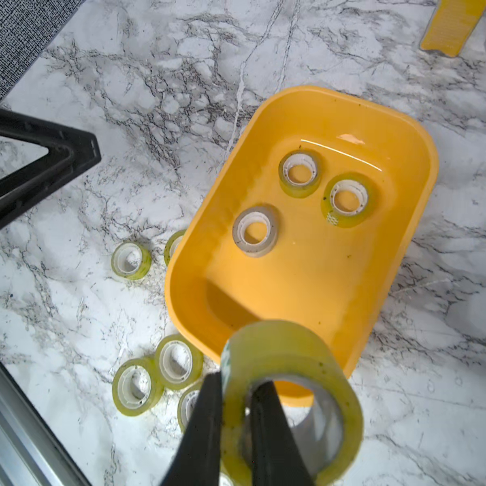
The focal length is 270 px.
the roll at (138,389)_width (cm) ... 4.9
